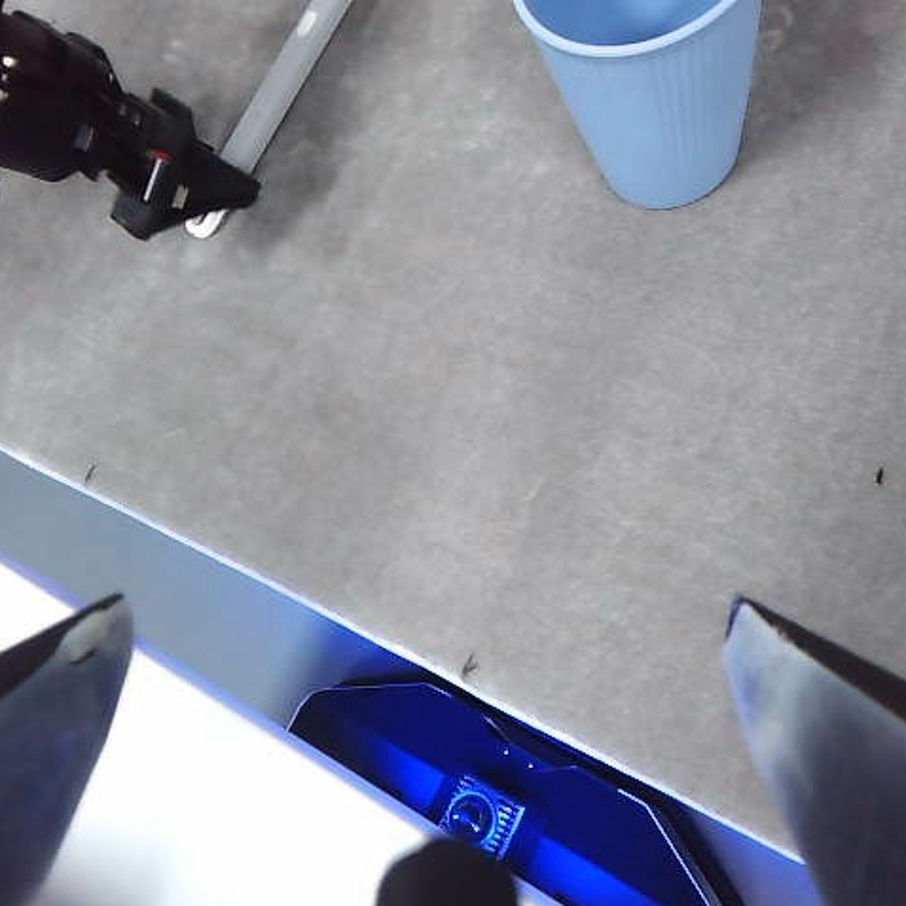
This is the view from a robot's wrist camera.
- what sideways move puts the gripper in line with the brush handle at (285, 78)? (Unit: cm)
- 7.6 centimetres to the left.
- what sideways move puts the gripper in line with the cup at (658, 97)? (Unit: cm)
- 7.4 centimetres to the right.
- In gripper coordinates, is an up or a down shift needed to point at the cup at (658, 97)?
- Up.
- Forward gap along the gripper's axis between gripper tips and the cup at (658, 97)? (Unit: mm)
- 190 millimetres.
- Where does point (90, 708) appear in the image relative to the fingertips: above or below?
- Below.
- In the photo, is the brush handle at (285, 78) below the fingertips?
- No.
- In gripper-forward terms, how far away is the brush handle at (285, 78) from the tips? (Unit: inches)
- 14.6 inches.
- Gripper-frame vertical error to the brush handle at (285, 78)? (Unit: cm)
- 9.2 centimetres up.
